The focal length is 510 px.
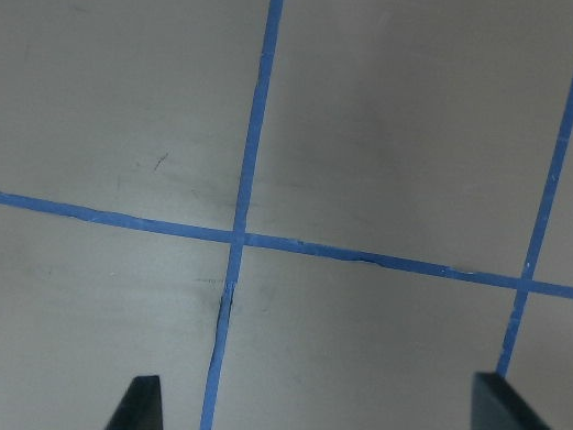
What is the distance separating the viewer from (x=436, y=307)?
1.411 ft

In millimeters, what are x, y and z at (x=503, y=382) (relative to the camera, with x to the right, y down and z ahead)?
(58, 45, 140)

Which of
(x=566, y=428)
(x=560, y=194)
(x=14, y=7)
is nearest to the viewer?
(x=14, y=7)

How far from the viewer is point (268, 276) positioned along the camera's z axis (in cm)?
42.0

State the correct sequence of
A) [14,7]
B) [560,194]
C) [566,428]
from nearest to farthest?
[14,7] < [560,194] < [566,428]

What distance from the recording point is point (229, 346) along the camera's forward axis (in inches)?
16.96

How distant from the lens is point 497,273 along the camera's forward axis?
426 mm

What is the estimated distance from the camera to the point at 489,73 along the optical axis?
395mm

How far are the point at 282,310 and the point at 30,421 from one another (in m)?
0.239

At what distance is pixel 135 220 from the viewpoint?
0.408 meters

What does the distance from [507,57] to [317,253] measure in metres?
0.213

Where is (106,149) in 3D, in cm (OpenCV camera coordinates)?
(-14.2, -5.2, 39.6)

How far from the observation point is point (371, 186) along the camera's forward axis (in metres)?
0.409

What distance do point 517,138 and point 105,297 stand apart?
357 mm

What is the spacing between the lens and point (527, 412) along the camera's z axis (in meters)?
0.123

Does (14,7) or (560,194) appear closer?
(14,7)

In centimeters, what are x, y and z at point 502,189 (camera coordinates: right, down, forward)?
(17.3, -2.0, 41.3)

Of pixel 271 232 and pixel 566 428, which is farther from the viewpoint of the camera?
pixel 566 428

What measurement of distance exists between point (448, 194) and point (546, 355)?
16.7 cm

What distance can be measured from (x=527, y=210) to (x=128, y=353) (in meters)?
0.350

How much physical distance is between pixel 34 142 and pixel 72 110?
0.040 metres

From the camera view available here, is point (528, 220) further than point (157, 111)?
Yes

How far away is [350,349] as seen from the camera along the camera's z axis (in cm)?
43.5
